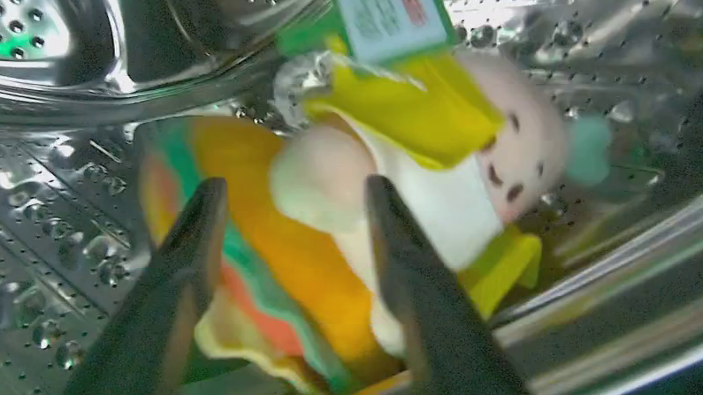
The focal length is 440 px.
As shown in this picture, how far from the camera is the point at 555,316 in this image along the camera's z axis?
0.119 meters

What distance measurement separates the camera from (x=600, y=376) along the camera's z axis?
10.3cm

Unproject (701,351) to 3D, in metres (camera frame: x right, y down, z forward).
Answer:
(0.070, 0.031, 0.094)

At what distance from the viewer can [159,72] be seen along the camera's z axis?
0.967ft

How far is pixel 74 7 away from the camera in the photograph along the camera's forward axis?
0.254 meters

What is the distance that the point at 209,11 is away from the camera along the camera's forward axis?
0.290 m

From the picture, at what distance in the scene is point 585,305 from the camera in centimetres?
11.7

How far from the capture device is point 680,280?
106mm

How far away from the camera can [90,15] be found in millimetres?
261

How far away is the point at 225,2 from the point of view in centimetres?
29.2
